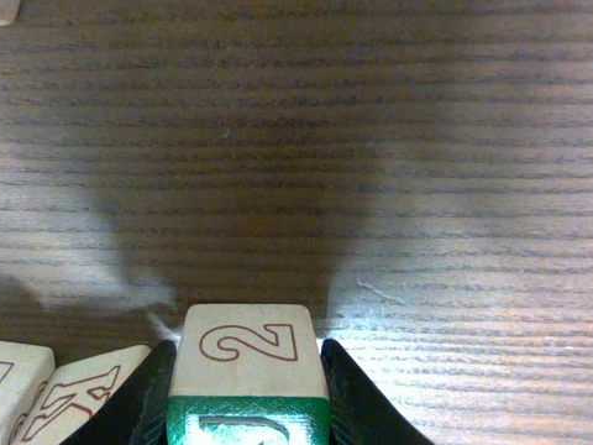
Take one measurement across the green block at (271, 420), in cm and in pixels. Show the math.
Actual size ≈ 3.0 cm
Edge pixels: (167, 420), (329, 420)
Apparent size = 329 - 167 = 162 px
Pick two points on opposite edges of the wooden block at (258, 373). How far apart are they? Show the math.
Actual size ≈ 2.9 cm
Edge pixels: (173, 374), (322, 373)
Apparent size = √((322 - 173)² + (374 - 373)²) = 149 px
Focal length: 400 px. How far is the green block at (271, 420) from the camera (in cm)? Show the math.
Distance = focal length · actual size / apparent size = 400 · 3.0 / 162 = 7.4 cm
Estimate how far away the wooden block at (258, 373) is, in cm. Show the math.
Distance = focal length · actual size / apparent size = 400 · 2.9 / 149 = 7.8 cm
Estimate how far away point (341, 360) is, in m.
0.081
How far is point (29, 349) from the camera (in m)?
0.106
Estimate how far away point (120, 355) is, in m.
0.105
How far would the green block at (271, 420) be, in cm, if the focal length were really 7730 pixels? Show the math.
Distance = focal length · actual size / apparent size = 7730 · 3.0 / 162 = 143.1 cm
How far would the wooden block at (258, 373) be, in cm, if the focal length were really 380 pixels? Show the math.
Distance = focal length · actual size / apparent size = 380 · 2.9 / 149 = 7.4 cm
